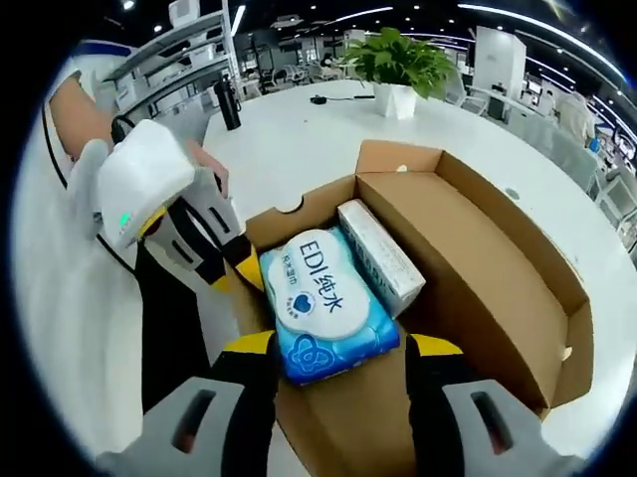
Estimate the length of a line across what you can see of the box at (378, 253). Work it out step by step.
Physical size ≈ 3.7 cm
Opposite edges: (362, 265), (395, 242)
Apparent size = √((395 - 362)² + (265 - 242)²) = 40 px
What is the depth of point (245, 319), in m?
0.142
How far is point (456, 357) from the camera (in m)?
0.072
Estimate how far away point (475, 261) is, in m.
0.147
